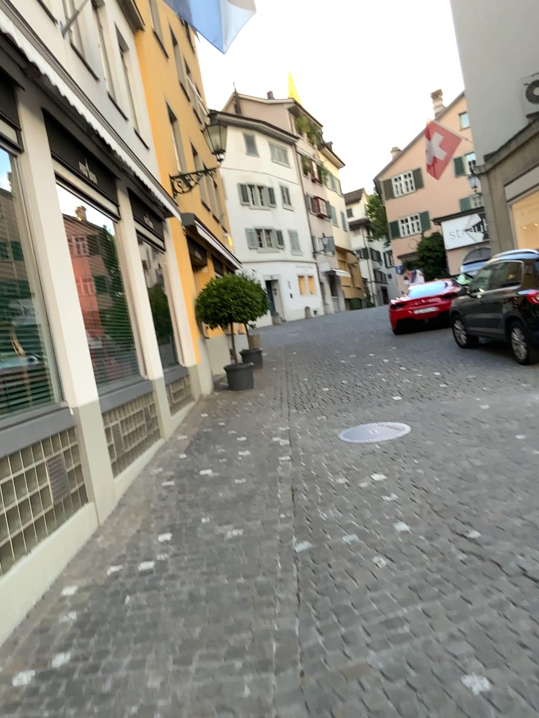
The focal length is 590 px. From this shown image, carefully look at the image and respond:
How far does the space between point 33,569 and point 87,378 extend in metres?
1.64

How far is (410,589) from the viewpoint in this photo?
287cm

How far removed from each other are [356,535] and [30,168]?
11.5ft

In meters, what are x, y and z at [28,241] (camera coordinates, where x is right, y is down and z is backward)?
(-1.82, -0.83, -4.49)

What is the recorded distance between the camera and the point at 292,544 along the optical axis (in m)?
3.61

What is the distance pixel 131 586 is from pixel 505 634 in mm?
1998

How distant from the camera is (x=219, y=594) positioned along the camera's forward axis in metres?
3.12

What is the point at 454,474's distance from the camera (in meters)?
4.37

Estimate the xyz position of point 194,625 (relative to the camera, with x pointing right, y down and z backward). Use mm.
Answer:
(-357, 1317, -2846)

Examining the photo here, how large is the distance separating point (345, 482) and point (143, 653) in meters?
2.28

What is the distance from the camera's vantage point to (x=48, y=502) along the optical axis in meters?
3.82

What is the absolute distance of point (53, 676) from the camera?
256cm

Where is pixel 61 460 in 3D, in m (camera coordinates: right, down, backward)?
(-1.42, 0.75, -4.09)

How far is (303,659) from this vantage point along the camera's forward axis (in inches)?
96.4

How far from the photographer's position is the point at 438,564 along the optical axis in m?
3.08

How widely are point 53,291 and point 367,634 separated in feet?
10.9

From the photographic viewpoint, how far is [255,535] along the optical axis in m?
3.83
